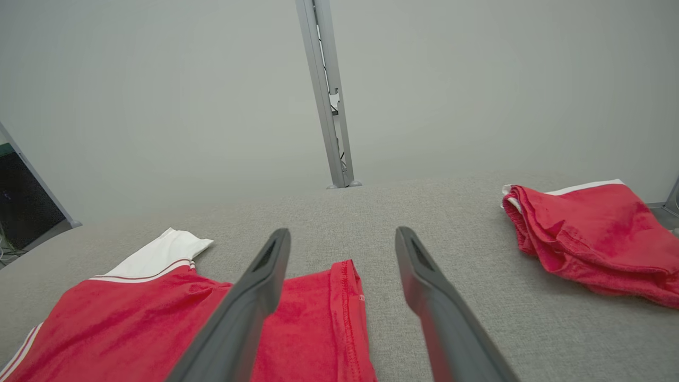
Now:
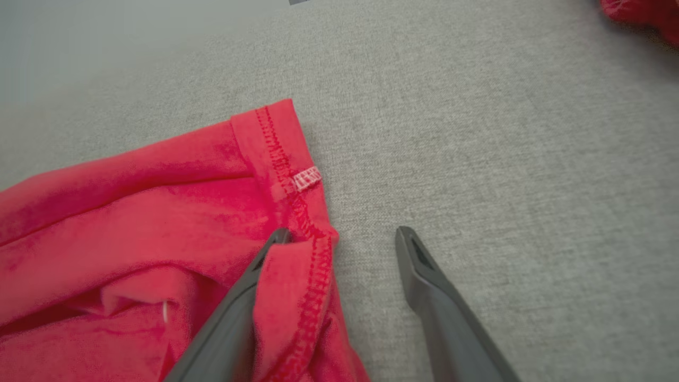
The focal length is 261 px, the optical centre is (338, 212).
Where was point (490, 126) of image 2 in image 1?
hidden
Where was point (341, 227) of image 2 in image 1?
[379, 359]
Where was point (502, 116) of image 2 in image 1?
hidden
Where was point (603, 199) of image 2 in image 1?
[506, 358]
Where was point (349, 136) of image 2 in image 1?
[381, 304]
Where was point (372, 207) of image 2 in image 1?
[394, 350]
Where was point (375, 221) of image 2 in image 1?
[396, 358]
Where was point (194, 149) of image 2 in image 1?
[303, 305]
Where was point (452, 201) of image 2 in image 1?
hidden
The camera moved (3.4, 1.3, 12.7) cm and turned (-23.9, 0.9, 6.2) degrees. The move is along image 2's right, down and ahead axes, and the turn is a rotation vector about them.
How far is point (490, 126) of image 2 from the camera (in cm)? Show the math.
In image 1: hidden, so can't triangulate
Estimated depth ≈ 11.3 cm
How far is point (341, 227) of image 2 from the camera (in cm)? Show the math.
In image 1: (379, 359)
Lens distortion: small
Without the rotation = (379, 359) rotated by (23.9, -0.9, -6.2) degrees = (378, 233)
Disparity in x = 378 − 341 = 37 px
Pixels from centre = 378 − 338 = 40 px
Depth = (focal length × move right − pixels from centre × move ahead) / disparity = (261 × 3.4 − 40 × 12.7) / 37 = (887.4 − 508) / 37 = 379.4 / 37 = 10.3 cm
